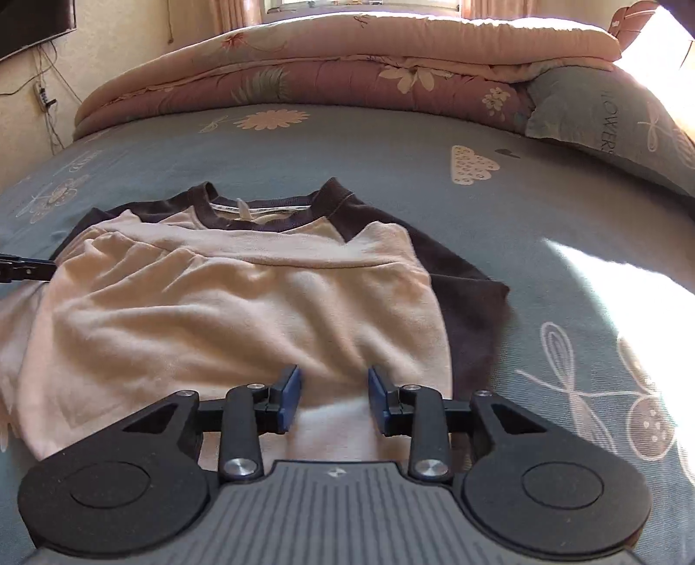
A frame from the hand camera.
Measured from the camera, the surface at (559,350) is 18.3 cm away.
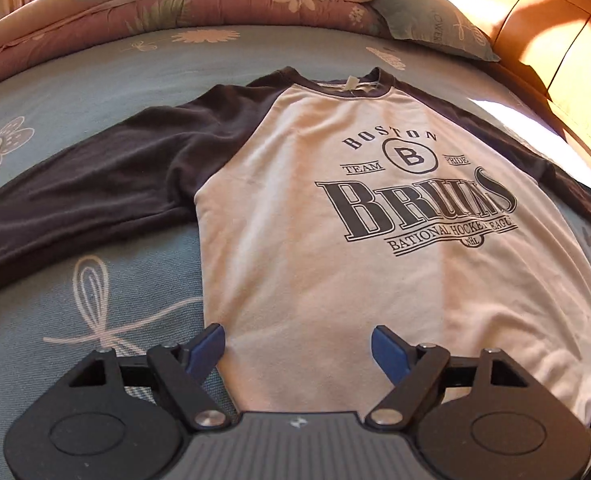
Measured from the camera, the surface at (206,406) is 6.2 cm away.
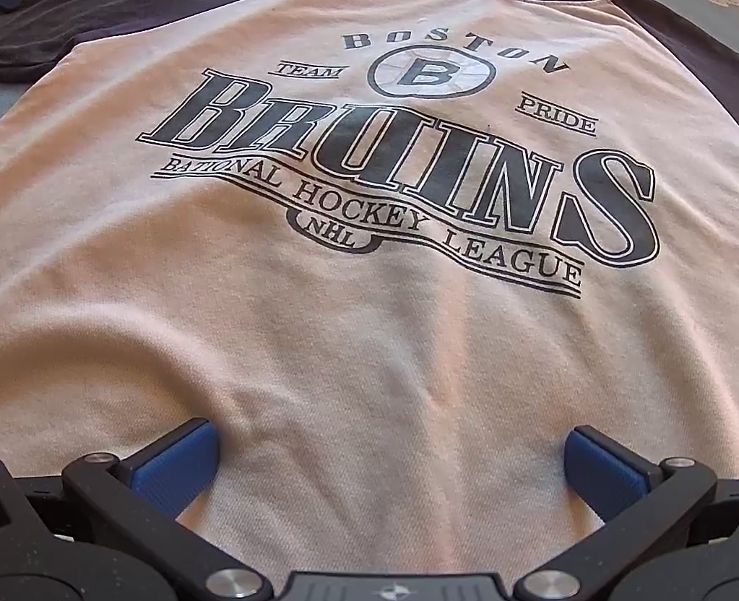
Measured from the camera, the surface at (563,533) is 12.8 cm away.
